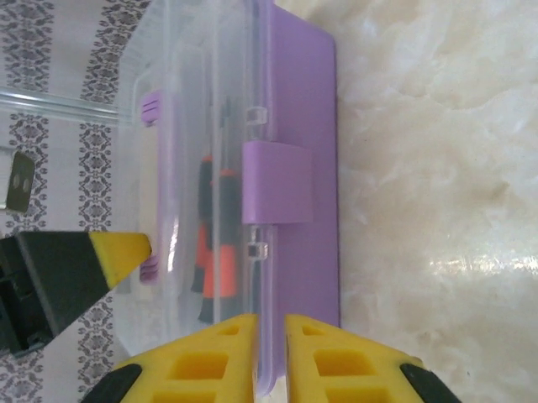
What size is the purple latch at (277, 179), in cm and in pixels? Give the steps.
True span ~ 4.8 cm
Edge pixels: (277, 143), (277, 223)
Span in pixels = 223 - 143 = 80 px
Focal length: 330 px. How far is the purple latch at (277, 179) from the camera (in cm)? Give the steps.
Distance = focal length * true span / span in pixels = 330 * 4.8 / 80 = 19.8 cm
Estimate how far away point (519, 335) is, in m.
0.153
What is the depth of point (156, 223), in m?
0.201
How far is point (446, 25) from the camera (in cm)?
18.3
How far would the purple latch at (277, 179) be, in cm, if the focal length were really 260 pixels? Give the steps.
Distance = focal length * true span / span in pixels = 260 * 4.8 / 80 = 15.6 cm
